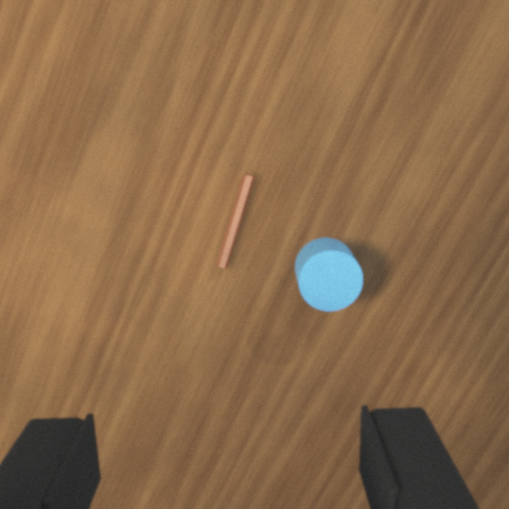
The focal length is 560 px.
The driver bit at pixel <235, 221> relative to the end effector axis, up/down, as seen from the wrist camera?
11 mm up
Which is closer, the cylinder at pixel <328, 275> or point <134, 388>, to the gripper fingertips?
The cylinder at pixel <328, 275>
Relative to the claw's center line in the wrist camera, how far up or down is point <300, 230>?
4 mm up
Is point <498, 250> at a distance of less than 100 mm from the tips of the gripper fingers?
No
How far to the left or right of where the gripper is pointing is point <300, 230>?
32 mm right
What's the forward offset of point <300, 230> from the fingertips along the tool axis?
~187 mm
